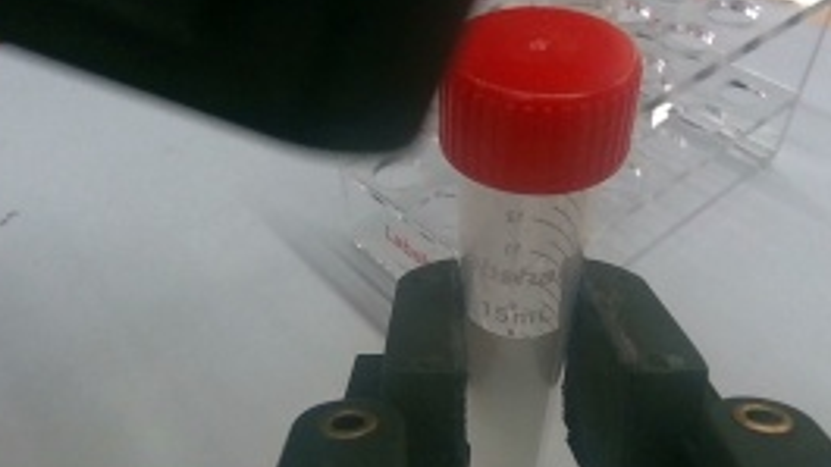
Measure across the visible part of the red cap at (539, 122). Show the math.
Physical size ≈ 1.9 cm
Edge pixels: (539, 7), (539, 192)
Size in pixels = 192 - 7 = 185 px
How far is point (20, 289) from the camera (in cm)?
23.9
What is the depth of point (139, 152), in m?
0.290
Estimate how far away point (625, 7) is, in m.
0.220
